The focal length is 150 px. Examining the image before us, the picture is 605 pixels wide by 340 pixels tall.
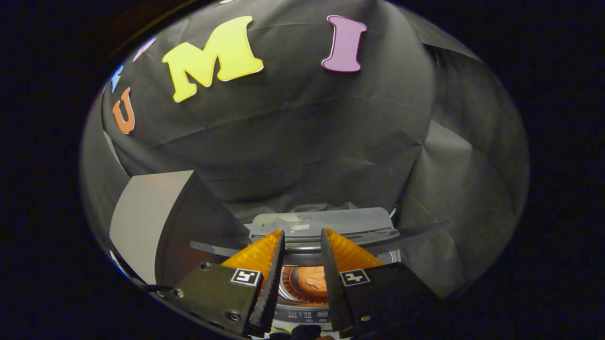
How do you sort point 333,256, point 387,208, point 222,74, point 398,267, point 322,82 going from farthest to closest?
point 387,208
point 322,82
point 222,74
point 333,256
point 398,267

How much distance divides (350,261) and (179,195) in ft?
0.871

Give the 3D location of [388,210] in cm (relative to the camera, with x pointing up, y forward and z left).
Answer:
(-26.9, 80.4, -49.9)

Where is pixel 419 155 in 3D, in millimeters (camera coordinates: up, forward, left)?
(77, 498, -465)

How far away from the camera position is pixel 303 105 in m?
0.500

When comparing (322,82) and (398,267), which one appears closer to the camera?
(398,267)

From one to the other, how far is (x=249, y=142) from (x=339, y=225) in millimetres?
485

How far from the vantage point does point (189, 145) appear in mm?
524

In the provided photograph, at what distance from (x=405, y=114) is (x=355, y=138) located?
26.2 centimetres

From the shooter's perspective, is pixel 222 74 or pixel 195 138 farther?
pixel 195 138

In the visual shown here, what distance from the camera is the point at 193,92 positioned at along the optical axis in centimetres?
33.3

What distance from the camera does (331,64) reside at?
0.369m

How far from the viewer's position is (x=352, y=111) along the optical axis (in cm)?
54.1

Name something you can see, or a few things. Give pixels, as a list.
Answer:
- clothes (309, 281)
- washing machine (302, 309)

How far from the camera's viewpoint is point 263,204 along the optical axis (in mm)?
1034

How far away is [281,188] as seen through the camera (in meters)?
0.862

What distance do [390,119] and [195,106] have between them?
74.6cm

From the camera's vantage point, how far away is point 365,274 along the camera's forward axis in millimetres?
62
